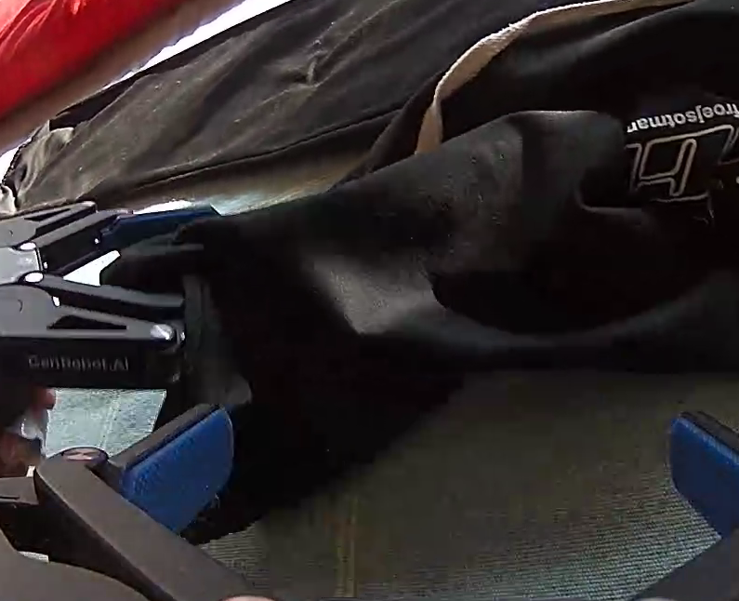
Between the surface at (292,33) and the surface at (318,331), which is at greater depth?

The surface at (292,33).

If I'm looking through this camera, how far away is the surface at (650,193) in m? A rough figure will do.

Approximately 0.22 meters.

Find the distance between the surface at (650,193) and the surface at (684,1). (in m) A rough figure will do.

Approximately 0.09 meters.

